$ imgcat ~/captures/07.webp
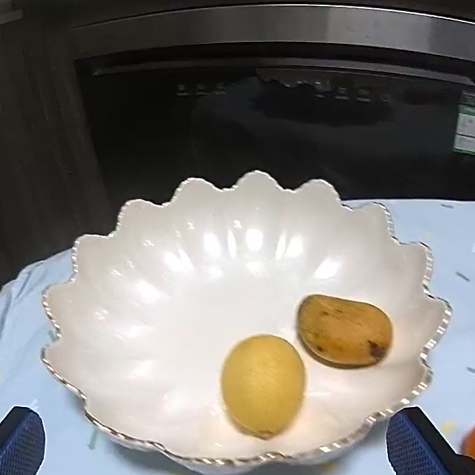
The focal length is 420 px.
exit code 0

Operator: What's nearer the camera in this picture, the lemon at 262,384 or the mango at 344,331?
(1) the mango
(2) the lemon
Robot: (2)
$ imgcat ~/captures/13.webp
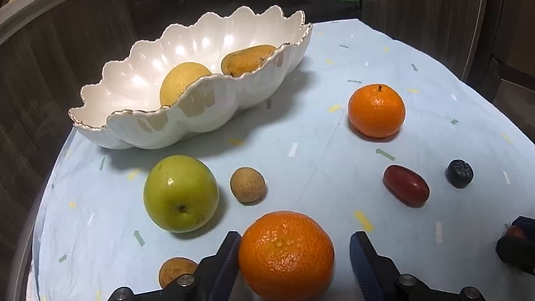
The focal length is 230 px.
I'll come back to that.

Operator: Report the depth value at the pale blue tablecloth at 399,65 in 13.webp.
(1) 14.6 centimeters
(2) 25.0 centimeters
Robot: (2)
